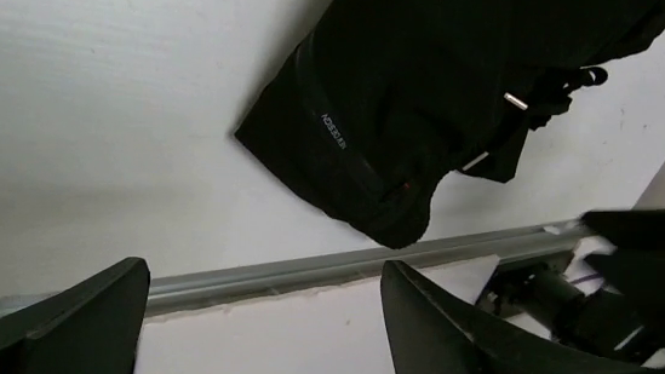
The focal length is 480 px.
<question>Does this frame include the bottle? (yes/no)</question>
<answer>no</answer>
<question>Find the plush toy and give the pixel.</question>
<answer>not in this picture</answer>
